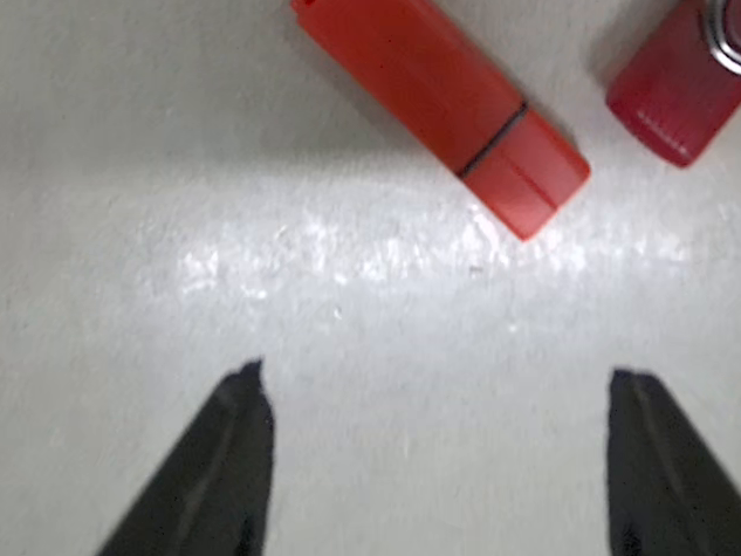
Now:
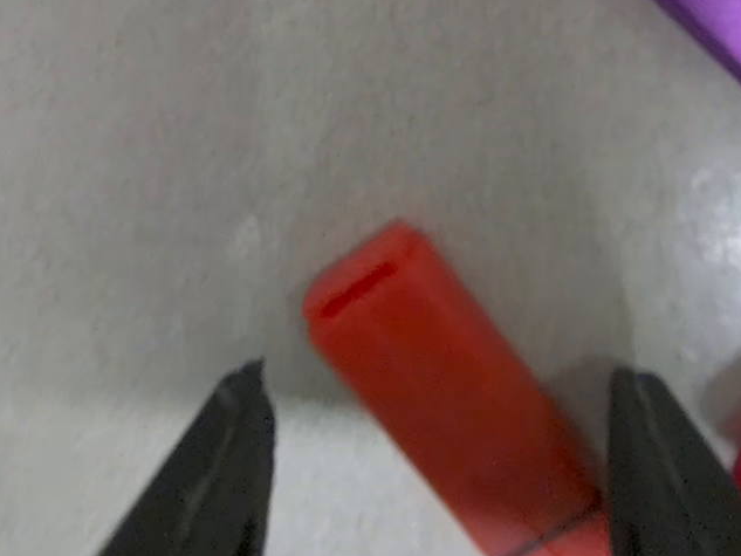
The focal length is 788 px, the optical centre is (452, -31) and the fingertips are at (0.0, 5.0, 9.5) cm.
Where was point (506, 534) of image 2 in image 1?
[462, 149]
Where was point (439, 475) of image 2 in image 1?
[404, 113]
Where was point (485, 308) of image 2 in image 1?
out of view
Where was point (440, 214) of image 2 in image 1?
out of view
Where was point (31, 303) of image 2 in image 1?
[72, 0]
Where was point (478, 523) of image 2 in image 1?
[438, 144]
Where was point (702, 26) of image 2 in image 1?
out of view
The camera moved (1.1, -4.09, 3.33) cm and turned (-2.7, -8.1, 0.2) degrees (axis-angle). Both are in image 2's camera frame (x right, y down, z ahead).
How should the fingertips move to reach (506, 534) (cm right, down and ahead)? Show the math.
Same point in image 1: (462, 149)
Lens distortion: small
Without the rotation = (462, 149) rotated by (2.7, 8.1, -0.2) degrees = (574, 112)
Parallax in y = 112 - 534 = -422 px
Pixels from centre = 112 - (-31) = 143 px
Depth = (focal length * move down - pixels from centre * move ahead) / parallax = (788 * (-4.09) - 143 * 3.33) / (-422) = (-3222.92 - 476.19) / (-422) = -3699.11 / (-422) = 8.8 cm
Right of the camera ~ 0.6 cm
Down from the camera ~ 5.9 cm
Offset = (right, down, depth) - fingertips = (0.6, 5.9, 8.8) - (0.0, 5.0, 9.5) = (0.6, 0.9, -0.7) cm
Is that point where the fingertips would close? yes
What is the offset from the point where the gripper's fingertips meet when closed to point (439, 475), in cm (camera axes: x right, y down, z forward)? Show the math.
Same point in image 1: (404, 113)
Lens distortion: small
Without the rotation = (404, 113) rotated by (2.7, 8.1, -0.2) degrees = (516, 75)
Parallax in y = 75 - 475 = -400 px
Pixels from centre = 75 - (-31) = 106 px
Depth = (focal length * move down - pixels from centre * move ahead) / parallax = (788 * (-4.09) - 106 * 3.33) / (-400) = (-3222.92 - 352.98) / (-400) = -3575.9 / (-400) = 8.9 cm
Right of the camera ~ -0.1 cm
Down from the camera ~ 5.4 cm
Offset = (right, down, depth) - fingertips = (-0.1, 5.4, 8.9) - (0.0, 5.0, 9.5) = (-0.1, 0.4, -0.6) cm
Is that point where the fingertips would close? yes
